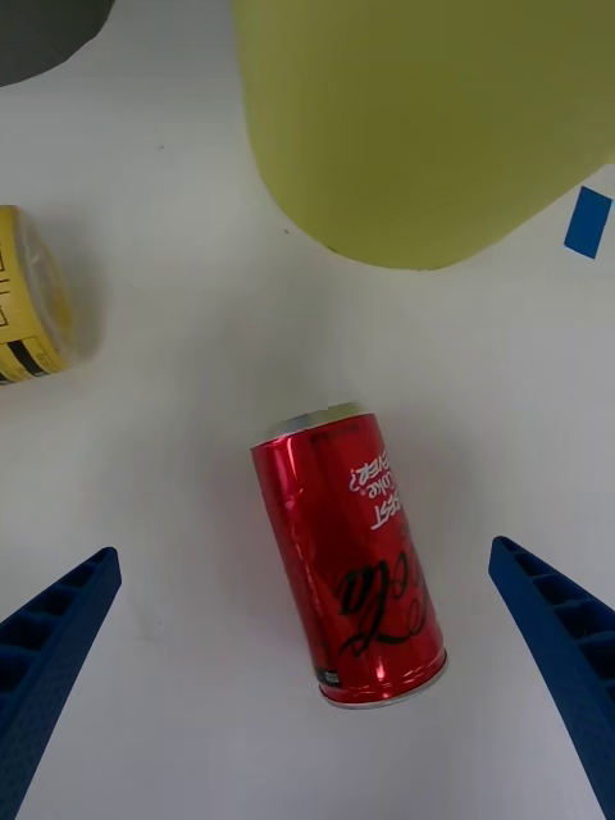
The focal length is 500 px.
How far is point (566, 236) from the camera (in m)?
0.265
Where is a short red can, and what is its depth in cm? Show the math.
Location: (349, 552)
Edges: (306, 414), (392, 701)
Apparent size = √((392 − 306)² + (701 − 414)²) = 300 px
Physical size ≈ 10.4 cm
Depth = focal length × physical size ÷ apparent size = 500 × 10.4 ÷ 300 = 17.3 cm
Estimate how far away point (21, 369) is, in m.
0.182
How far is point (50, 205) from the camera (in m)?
0.233
